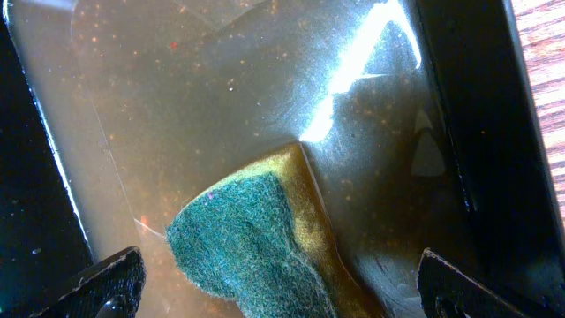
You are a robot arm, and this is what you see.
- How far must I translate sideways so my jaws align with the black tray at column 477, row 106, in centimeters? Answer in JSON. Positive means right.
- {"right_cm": 5.1}
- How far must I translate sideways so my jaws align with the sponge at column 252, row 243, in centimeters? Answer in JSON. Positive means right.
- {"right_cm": -1.0}
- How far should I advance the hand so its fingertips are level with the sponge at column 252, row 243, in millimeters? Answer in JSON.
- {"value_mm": 11}
